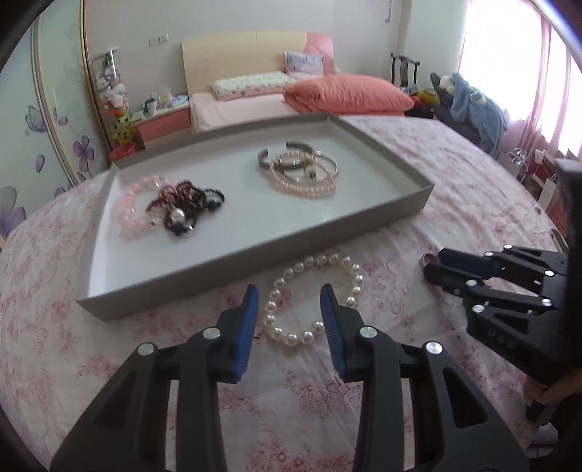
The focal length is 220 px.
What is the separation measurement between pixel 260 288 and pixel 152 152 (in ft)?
0.76

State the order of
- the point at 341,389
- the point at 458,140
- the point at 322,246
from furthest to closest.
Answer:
the point at 458,140 > the point at 322,246 > the point at 341,389

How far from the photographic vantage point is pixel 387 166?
0.24 m

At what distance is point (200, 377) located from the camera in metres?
0.05

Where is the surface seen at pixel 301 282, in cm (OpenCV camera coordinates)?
(0.8, 3.2, 15.7)

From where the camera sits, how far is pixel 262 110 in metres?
1.22

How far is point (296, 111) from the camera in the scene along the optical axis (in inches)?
47.87

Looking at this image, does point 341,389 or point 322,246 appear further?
point 322,246

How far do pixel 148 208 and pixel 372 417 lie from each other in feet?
0.74

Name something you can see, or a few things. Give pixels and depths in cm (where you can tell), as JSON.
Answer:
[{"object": "grey shallow box", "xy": [232, 268], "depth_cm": 13.9}, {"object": "pink pearl bracelet", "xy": [302, 171]}, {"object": "silver ring", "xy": [429, 260]}, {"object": "white pearl bracelet", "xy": [313, 301]}]

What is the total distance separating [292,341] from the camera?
12.5 cm

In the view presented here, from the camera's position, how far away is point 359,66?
2.02 metres

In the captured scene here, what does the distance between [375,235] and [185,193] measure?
0.609 feet

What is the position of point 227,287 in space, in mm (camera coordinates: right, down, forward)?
(-45, 36, 152)

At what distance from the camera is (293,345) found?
12.7 centimetres

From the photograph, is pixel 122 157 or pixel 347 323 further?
pixel 122 157

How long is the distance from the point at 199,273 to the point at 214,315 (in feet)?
0.11

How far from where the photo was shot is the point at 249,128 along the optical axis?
278mm
